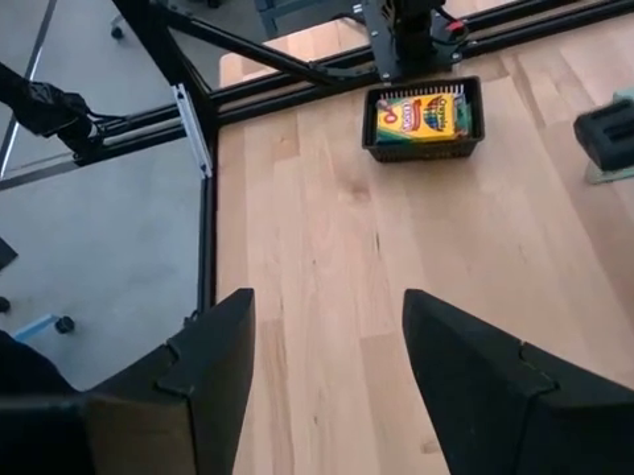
From where the camera sits, does the spot at pixel (132, 169) lie nearer than the dark tray @ (377, 143)? Answer: No.
From where the camera sits, does the spot at pixel (178, 227) lie nearer than the spot at pixel (373, 367)? Answer: No.
From where the camera sits, does the spot at pixel (588, 248) lie nearer than the spot at pixel (185, 111)? Answer: Yes.
Tell me the distance from the camera to the spot at pixel (144, 77). I need it in cm. Answer: Approximately 230cm.
Need depth of the spot at pixel (71, 83) from the camera. I need it in cm. Answer: Approximately 246cm.
